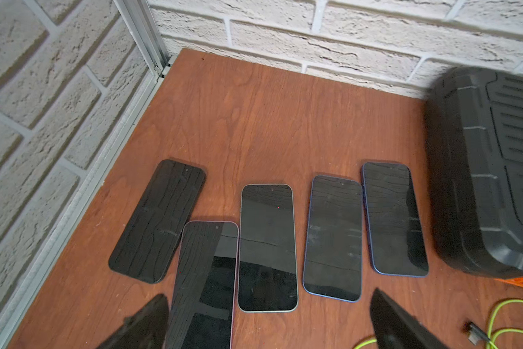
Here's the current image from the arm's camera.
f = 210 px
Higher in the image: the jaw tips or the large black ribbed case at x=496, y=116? The large black ribbed case at x=496, y=116.
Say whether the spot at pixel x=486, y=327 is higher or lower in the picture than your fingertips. Lower.
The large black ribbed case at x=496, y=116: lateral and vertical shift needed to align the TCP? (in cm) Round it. 31 centimetres to the right, 4 centimetres up.
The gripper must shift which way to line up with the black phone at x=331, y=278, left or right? Right.
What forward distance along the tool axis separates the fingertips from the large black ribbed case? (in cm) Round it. Around 22 centimetres.
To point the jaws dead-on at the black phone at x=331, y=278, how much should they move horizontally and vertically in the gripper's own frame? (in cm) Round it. 7 centimetres to the right, 13 centimetres down.
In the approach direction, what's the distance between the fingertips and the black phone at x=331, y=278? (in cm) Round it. Around 11 centimetres.
